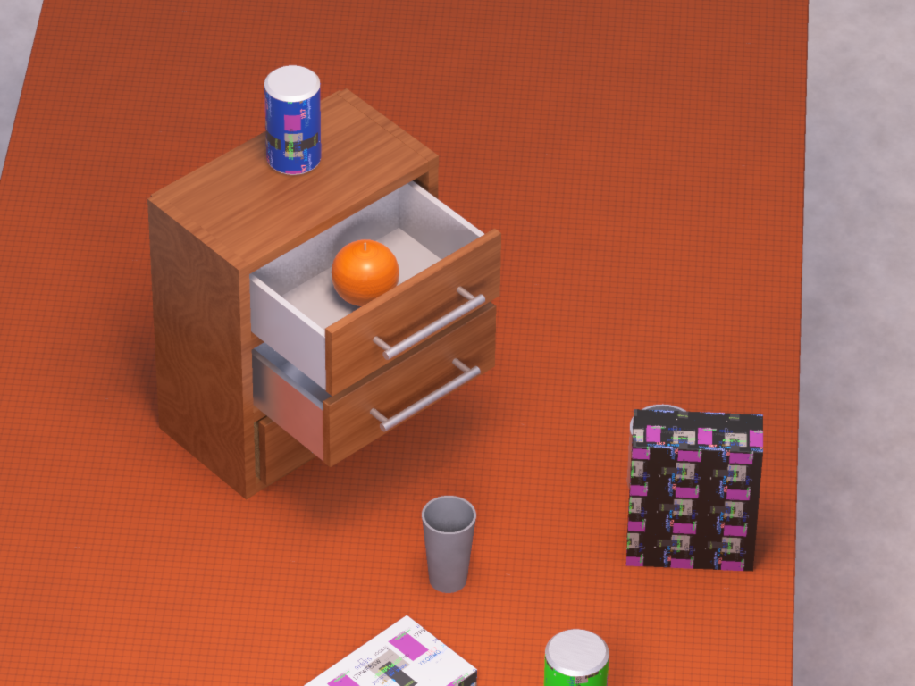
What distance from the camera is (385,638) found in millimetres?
4946

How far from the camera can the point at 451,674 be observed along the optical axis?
4904 millimetres

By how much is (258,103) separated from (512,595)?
985 mm

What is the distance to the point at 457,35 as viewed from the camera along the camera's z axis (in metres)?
5.838

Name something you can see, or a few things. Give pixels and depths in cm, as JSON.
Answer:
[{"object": "box", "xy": [694, 489], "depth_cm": 499.3}]

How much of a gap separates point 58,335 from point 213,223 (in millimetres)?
487

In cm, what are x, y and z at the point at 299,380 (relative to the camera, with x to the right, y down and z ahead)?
(-19.3, 4.5, 511.8)

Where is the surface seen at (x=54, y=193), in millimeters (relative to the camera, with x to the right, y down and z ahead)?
(-537, -200, 5582)

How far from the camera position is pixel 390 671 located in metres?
4.907

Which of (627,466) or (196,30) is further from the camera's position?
(196,30)

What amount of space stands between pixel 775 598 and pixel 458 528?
39.1cm

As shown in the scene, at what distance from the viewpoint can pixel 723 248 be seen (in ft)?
18.096

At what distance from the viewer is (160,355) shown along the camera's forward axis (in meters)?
5.159

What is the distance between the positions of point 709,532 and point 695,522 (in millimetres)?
23

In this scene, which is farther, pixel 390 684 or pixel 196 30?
pixel 196 30

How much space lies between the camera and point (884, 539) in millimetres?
6057

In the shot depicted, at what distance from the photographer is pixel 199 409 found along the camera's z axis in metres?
5.146

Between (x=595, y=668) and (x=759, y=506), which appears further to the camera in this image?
(x=759, y=506)
